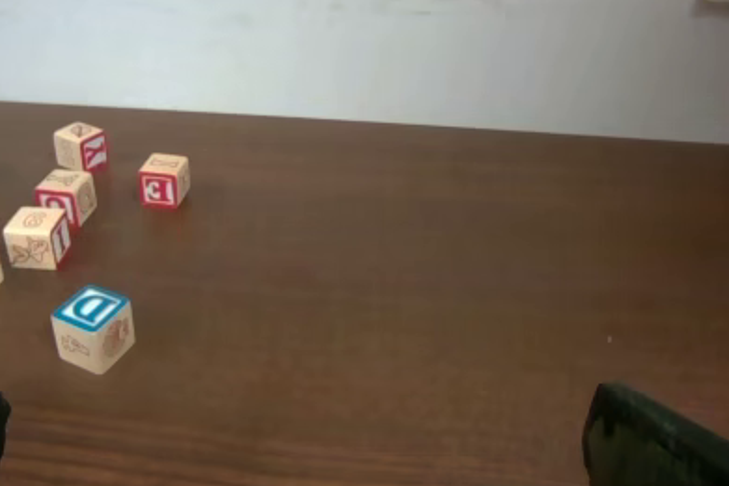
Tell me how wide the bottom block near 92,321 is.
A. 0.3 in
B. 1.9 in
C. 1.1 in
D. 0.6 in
B. 1.9 in
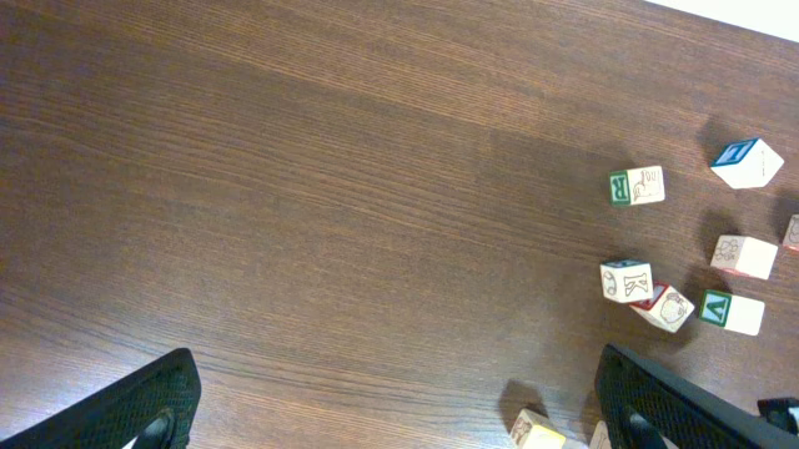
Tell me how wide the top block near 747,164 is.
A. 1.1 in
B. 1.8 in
B. 1.8 in
